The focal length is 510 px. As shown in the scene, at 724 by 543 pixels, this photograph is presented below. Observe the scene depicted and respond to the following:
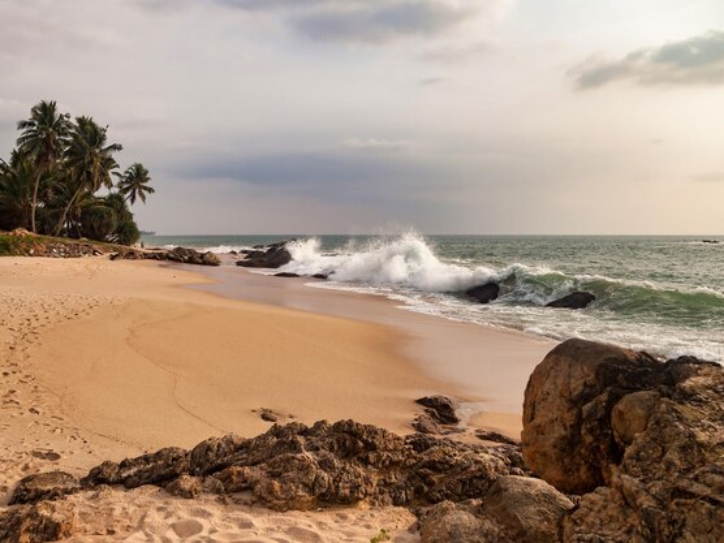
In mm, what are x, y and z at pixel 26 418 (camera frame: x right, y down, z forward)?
(-4518, 1985, 6937)

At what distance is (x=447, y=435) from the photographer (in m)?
7.49

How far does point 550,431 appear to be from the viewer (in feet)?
12.3

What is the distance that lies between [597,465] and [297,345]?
384 inches

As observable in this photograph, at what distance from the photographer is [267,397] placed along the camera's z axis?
887cm

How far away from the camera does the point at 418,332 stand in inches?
624

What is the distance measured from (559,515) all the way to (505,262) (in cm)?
4830

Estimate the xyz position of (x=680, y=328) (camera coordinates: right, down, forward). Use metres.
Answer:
(10.28, 1.86, 16.51)

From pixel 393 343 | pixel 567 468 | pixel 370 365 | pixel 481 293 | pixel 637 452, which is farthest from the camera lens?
pixel 481 293

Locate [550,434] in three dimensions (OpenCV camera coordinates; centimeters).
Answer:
(137, 119, 373)

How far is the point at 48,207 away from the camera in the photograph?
49.0 meters

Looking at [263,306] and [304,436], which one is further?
[263,306]

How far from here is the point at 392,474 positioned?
4.90 m

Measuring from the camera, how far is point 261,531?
4.10 metres

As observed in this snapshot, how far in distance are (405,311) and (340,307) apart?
8.65 ft

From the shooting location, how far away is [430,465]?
4957 mm

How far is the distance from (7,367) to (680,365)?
969 centimetres

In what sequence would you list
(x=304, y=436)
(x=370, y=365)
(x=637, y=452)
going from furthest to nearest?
(x=370, y=365), (x=304, y=436), (x=637, y=452)

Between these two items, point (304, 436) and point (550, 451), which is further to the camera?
point (304, 436)

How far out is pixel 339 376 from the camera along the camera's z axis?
10447 millimetres

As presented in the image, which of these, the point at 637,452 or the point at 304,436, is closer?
the point at 637,452

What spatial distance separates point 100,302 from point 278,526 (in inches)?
509

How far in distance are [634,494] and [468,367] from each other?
30.1ft
